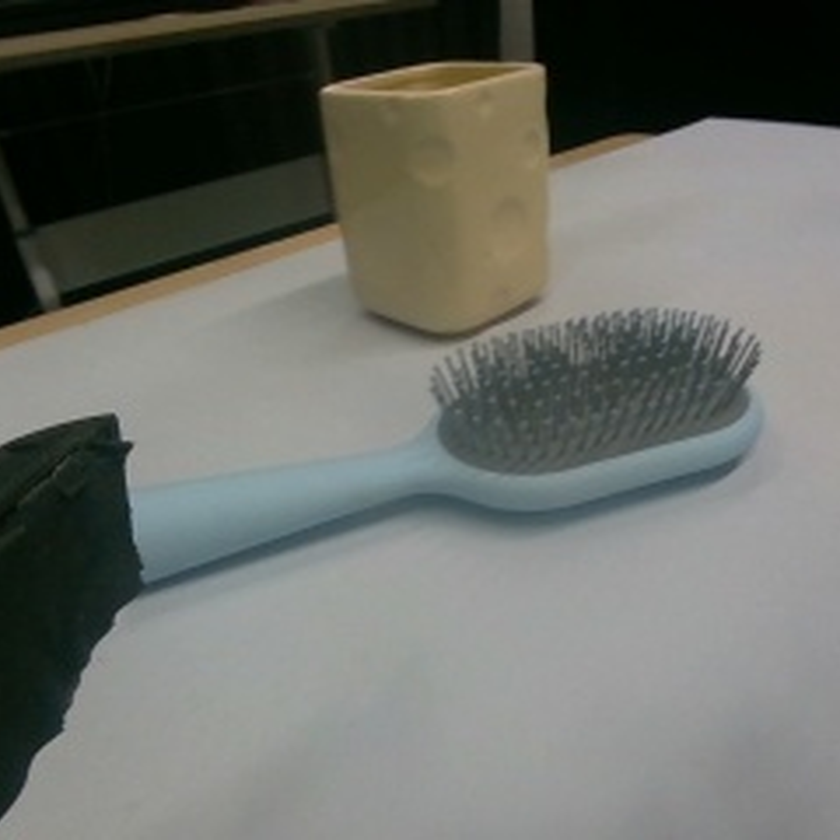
Input: Tell me how wide the cream square cup @ (x=439, y=194) is. Give it in metres. Tell me briefly.
Output: 0.102 m wide.
Input: how far is it the cream square cup @ (x=439, y=194) to the pale desk @ (x=827, y=229)
Give it in metres. Tell me briefly.
Output: I get 0.259 m.
Input: Depth to the pale desk @ (x=827, y=229), please. Give it in metres. Tell me briefly.
Output: 0.444 m.
